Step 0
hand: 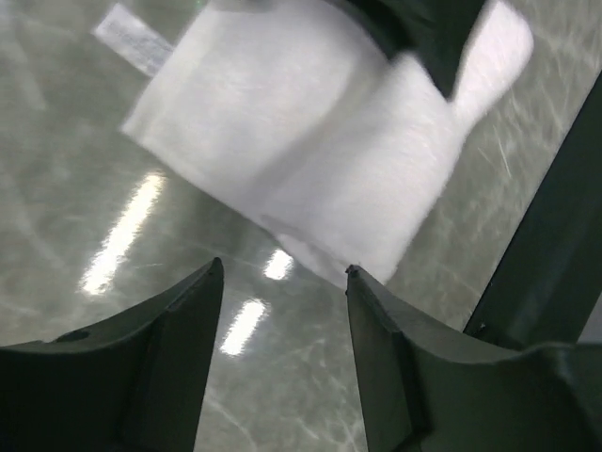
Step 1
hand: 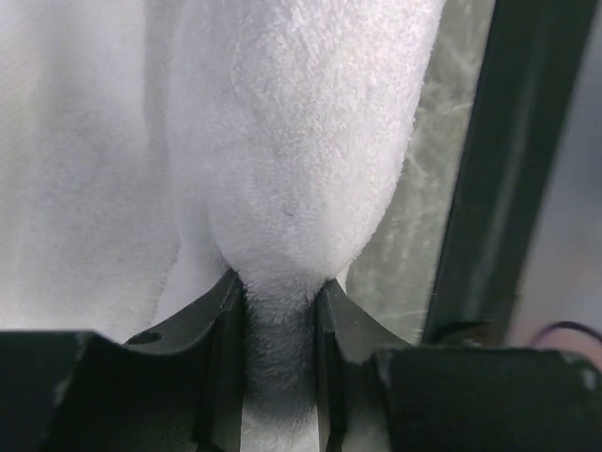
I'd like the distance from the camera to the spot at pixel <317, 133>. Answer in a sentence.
The depth is 11.7 centimetres.
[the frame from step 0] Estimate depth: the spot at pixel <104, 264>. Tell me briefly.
Maybe 24.7 centimetres.
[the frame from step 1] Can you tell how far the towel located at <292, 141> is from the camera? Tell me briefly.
Around 11.7 centimetres.
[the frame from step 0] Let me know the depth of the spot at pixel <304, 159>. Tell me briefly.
27.5 centimetres or so.
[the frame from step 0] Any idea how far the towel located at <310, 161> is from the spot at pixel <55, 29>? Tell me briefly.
18.1 centimetres
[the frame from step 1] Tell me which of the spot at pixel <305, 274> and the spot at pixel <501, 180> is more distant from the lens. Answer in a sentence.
The spot at pixel <501, 180> is further away.
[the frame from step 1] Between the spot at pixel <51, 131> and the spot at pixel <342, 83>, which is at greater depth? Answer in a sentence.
The more distant is the spot at pixel <51, 131>.
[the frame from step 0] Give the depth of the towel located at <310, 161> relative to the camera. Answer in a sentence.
Its depth is about 24.3 centimetres.
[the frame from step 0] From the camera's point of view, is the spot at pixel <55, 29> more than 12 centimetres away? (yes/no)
Yes.
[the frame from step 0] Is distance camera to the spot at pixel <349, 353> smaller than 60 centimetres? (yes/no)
Yes.
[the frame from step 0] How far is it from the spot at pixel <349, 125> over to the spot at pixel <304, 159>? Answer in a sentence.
I get 4.9 centimetres.
